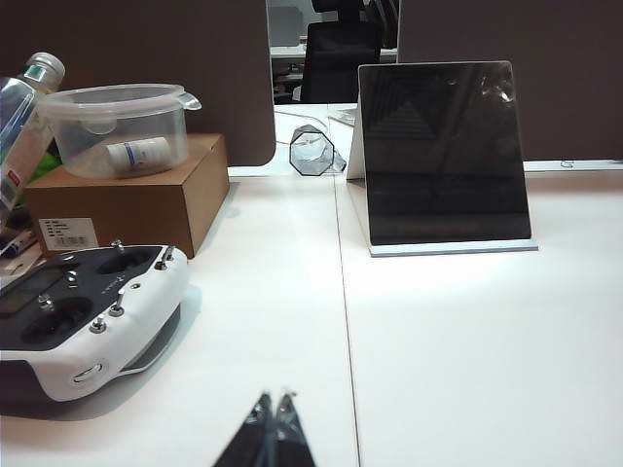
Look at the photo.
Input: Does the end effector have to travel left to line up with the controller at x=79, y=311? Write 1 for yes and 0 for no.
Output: 1
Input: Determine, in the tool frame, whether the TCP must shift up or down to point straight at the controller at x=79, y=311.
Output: Down.
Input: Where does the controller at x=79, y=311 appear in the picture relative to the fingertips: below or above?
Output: Above.
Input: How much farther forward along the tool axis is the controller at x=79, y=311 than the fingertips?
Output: 7.5 inches.
